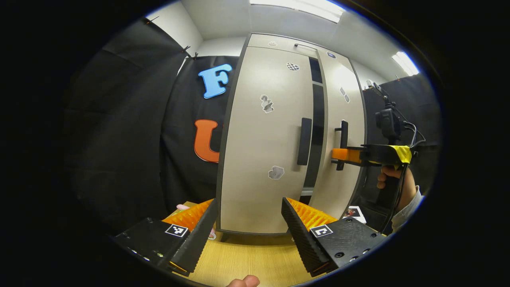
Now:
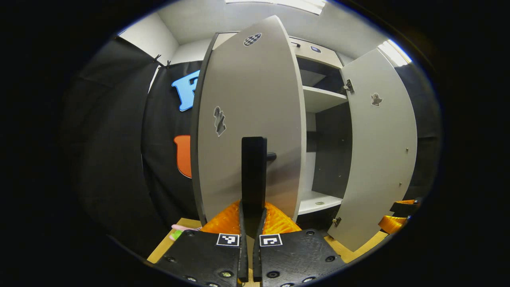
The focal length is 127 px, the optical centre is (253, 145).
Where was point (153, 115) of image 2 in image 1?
[178, 99]
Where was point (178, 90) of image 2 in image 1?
[204, 79]
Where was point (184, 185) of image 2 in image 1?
[198, 168]
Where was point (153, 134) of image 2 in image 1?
[175, 116]
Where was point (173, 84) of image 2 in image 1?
[200, 74]
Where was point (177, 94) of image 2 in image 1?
[203, 83]
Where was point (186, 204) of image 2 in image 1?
[195, 187]
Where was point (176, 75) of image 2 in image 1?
[203, 66]
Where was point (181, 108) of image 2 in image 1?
[206, 96]
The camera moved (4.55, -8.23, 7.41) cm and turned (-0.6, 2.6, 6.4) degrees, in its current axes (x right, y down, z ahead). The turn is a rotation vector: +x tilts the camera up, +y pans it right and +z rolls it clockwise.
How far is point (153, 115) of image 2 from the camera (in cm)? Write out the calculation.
Match in image 1: (178, 99)
Lens distortion: too large to triangulate
Estimated depth ≈ 58.1 cm
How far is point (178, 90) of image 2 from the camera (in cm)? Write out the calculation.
Match in image 1: (204, 79)
Lens distortion: too large to triangulate
Estimated depth ≈ 62.4 cm
